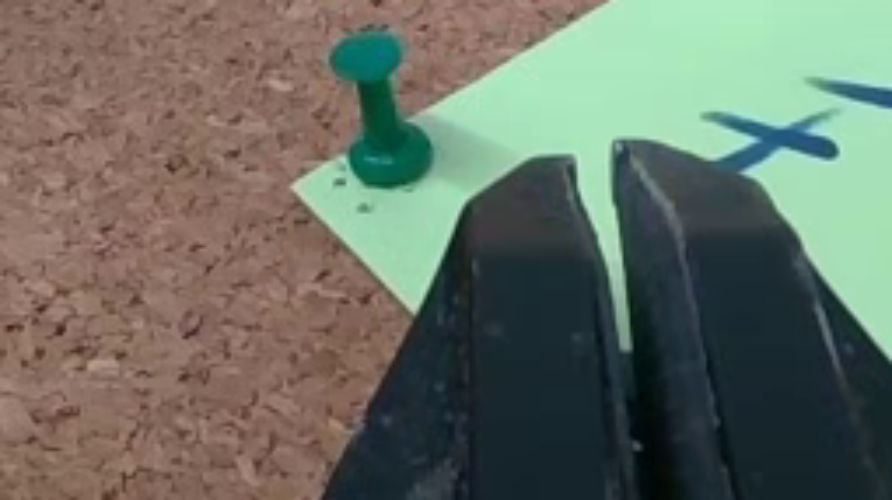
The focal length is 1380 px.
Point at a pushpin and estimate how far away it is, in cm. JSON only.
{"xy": [393, 155], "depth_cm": 12.5}
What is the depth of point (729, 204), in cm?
8.7
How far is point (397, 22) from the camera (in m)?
0.143
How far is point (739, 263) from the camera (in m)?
0.080
